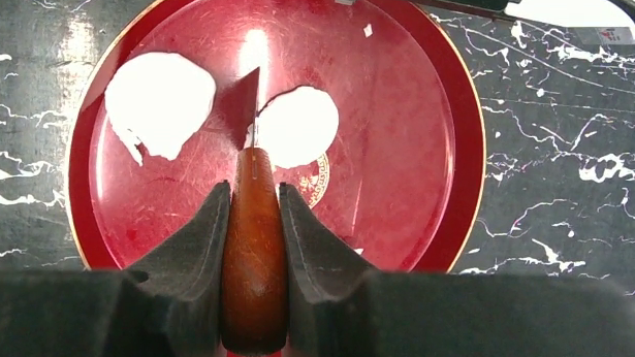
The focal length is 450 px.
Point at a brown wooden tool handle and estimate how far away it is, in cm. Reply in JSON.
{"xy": [253, 320], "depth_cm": 9.0}
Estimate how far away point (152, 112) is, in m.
0.308
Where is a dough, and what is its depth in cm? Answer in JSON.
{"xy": [159, 95], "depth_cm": 30.7}
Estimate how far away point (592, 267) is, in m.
0.407
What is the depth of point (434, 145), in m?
0.354
